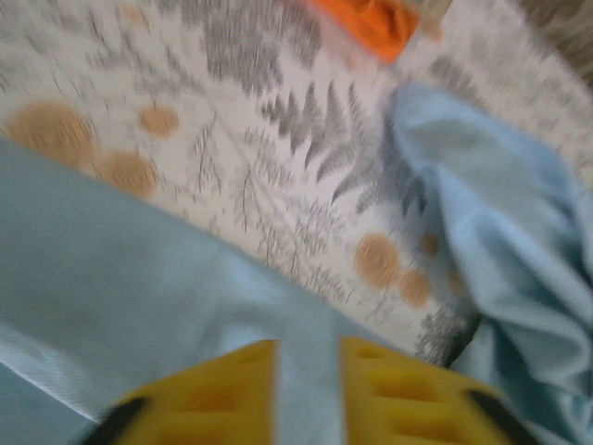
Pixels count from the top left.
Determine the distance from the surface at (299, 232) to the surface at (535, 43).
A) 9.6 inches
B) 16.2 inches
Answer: B
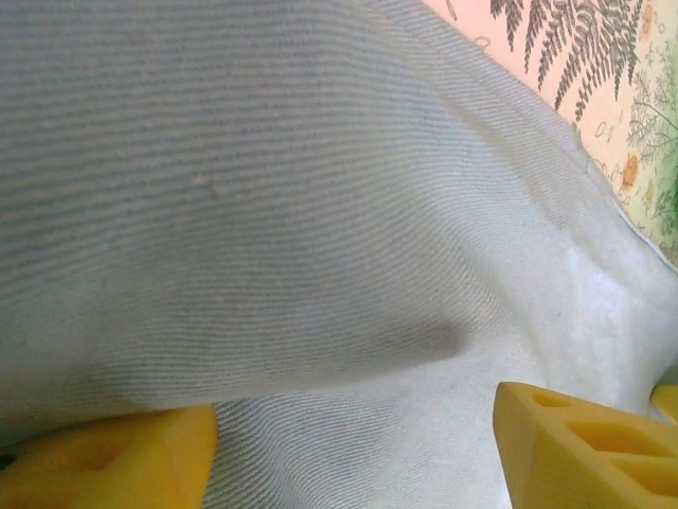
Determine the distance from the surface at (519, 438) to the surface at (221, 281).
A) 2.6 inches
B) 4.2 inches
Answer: A
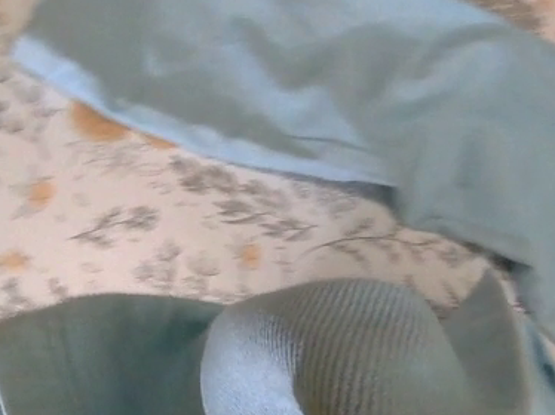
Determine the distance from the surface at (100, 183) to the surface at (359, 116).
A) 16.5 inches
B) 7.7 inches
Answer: B
